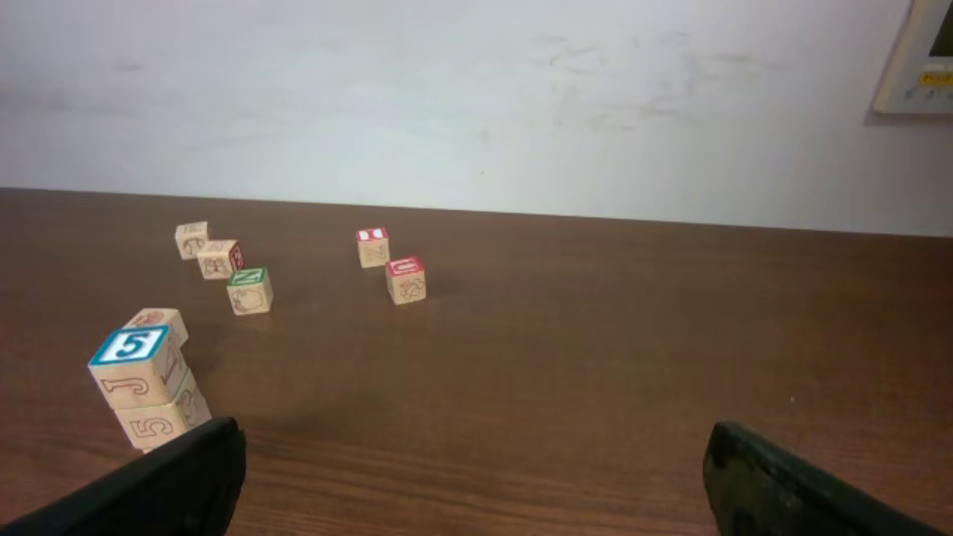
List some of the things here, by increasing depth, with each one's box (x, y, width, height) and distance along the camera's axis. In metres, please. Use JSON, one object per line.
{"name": "wooden alphabet block", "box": [88, 326, 100, 83], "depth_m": 0.241}
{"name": "wooden alphabet block", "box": [115, 371, 96, 79], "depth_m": 0.263}
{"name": "wooden alphabet block", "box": [124, 308, 65, 39], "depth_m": 0.381}
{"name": "wooden alphabet block", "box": [226, 268, 46, 48], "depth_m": 0.426}
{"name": "wooden alphabet block", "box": [386, 256, 40, 49], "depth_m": 0.443}
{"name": "wooden alphabet block", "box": [197, 240, 47, 40], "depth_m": 0.475}
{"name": "wooden alphabet block", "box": [356, 228, 34, 40], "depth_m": 0.499}
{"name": "wooden alphabet block", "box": [174, 222, 36, 37], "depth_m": 0.513}

